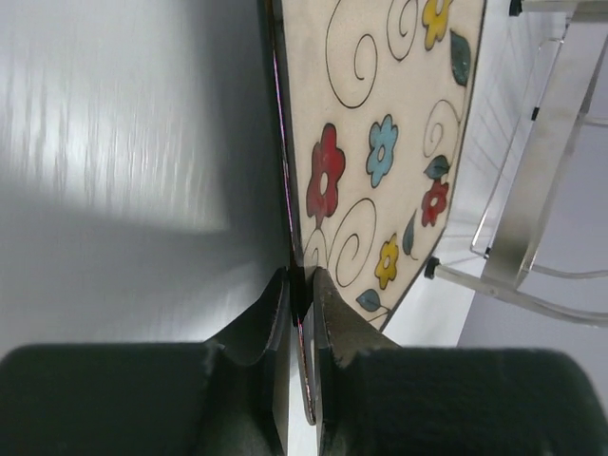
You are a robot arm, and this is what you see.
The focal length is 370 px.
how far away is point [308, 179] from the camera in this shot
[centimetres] 13 centimetres.
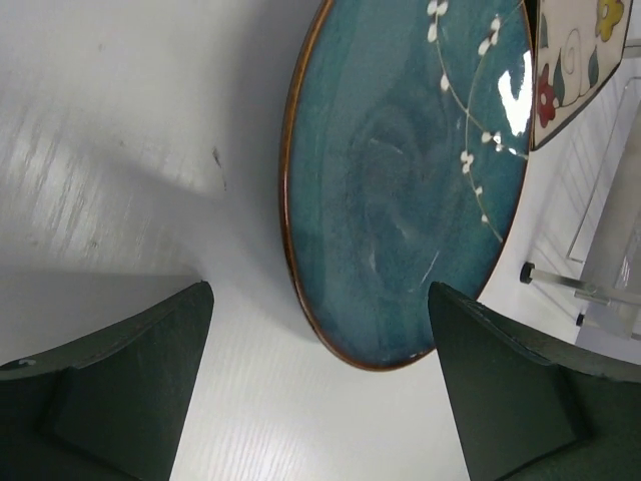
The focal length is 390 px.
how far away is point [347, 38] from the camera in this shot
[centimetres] 14 centimetres.
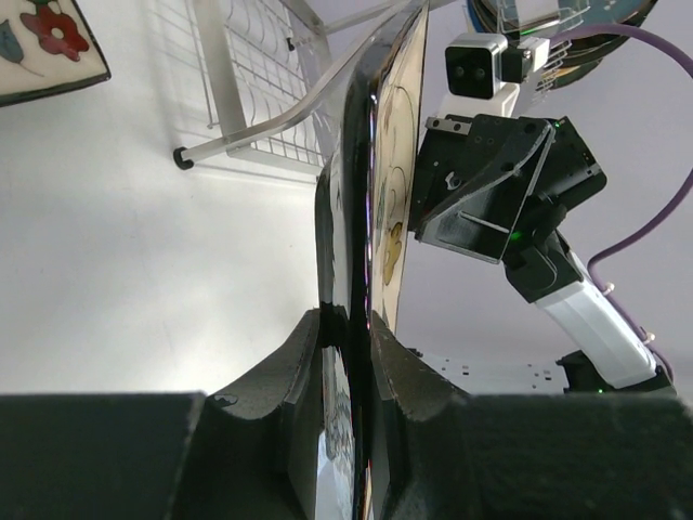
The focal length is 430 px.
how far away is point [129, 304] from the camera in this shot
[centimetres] 35 centimetres.
